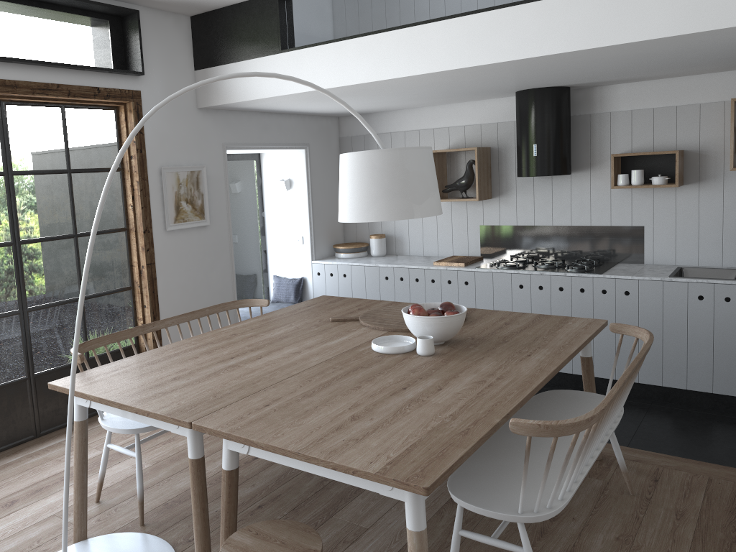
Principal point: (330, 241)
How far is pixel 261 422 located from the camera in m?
2.21

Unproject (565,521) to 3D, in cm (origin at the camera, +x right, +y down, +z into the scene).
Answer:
(105, 124, 283)

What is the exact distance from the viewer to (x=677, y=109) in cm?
469

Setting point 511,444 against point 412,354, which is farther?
point 412,354

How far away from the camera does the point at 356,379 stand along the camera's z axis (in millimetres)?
2609

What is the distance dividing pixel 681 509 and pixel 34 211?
155 inches

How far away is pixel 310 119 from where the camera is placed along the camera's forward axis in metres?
6.11

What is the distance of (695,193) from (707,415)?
5.22 feet

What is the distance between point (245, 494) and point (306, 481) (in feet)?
1.06

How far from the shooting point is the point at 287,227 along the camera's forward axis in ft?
20.7

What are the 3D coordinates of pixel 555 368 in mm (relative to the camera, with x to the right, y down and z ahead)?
(922, 520, 2612)

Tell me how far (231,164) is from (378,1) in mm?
2568

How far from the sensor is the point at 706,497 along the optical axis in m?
2.96

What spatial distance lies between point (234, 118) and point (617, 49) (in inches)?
119

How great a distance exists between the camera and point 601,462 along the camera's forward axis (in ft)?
11.0

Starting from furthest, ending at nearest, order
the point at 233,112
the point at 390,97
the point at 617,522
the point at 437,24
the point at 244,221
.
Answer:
the point at 244,221
the point at 233,112
the point at 390,97
the point at 437,24
the point at 617,522

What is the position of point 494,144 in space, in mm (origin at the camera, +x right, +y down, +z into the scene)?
(1423, -853, 5538)

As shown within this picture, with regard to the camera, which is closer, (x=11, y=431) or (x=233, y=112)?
(x=11, y=431)

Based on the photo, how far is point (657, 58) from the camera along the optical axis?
3.70 metres

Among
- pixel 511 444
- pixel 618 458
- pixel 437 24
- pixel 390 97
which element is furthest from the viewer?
pixel 390 97

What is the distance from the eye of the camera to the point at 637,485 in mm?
3100

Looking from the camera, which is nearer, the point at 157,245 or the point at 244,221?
the point at 157,245

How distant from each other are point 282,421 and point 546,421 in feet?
2.88
